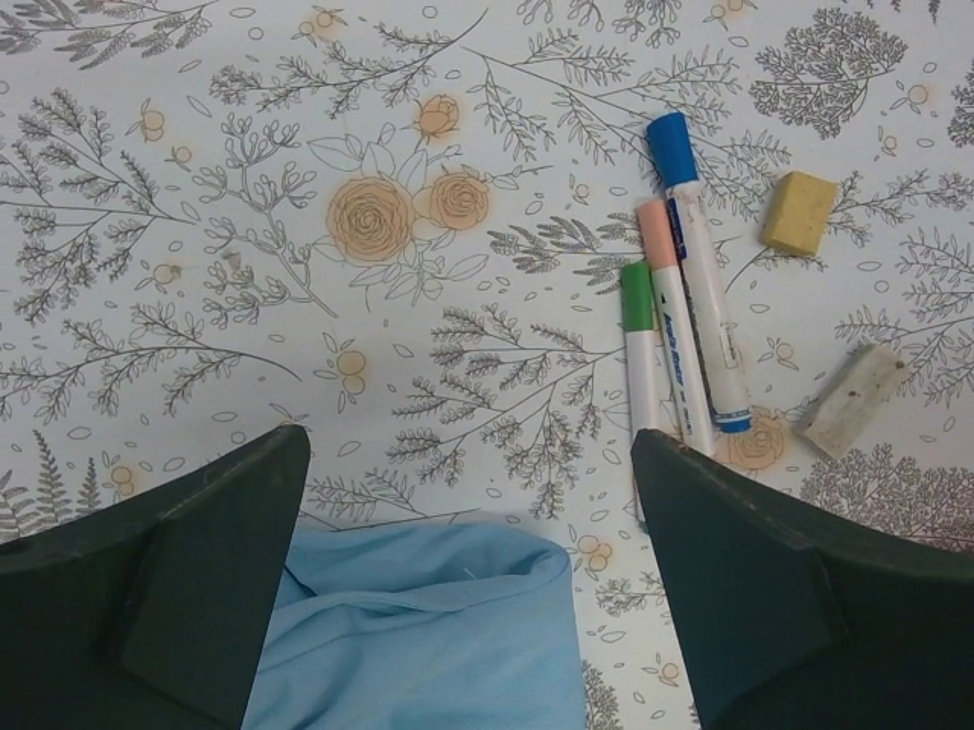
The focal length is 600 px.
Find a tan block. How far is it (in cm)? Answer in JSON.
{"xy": [799, 213], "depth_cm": 26.2}
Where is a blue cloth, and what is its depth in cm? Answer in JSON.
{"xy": [428, 627], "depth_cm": 23.6}
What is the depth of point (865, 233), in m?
0.275
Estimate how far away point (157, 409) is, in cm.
27.0
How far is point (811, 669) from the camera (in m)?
0.072
